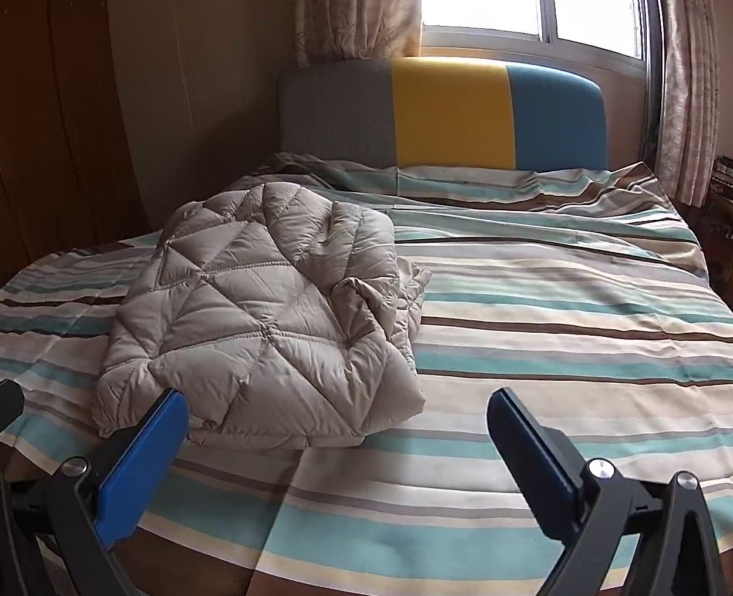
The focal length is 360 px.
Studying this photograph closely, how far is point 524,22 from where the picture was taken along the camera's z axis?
1.050 metres

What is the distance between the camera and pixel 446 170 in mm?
1005

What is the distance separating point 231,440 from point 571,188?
41.78 inches

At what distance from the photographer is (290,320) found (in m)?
0.250

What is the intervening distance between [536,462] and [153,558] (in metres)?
0.251

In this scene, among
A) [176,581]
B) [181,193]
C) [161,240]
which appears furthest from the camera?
[181,193]

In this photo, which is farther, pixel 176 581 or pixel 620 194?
pixel 620 194

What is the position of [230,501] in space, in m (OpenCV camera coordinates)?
(-0.096, 0.150, 0.222)

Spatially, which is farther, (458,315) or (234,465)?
(458,315)

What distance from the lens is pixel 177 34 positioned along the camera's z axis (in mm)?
1125

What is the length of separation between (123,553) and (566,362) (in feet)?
1.404

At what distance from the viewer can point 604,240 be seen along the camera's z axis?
0.643 metres

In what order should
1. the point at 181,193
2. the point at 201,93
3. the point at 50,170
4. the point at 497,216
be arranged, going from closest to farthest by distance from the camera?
the point at 497,216, the point at 50,170, the point at 201,93, the point at 181,193

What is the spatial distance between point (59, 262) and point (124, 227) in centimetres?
105.7

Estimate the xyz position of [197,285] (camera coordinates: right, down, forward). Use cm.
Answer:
(-13.9, -1.0, 27.8)

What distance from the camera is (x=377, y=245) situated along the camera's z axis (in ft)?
0.974

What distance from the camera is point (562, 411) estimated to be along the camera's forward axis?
0.282m

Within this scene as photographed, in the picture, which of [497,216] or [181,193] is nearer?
[497,216]

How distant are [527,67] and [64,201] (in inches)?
72.12

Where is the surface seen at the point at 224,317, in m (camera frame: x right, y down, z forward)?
(-0.102, 0.014, 0.247)

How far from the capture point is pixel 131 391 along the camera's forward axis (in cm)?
21.0

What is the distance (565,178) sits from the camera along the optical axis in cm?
94.4

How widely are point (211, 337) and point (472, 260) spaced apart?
0.387m
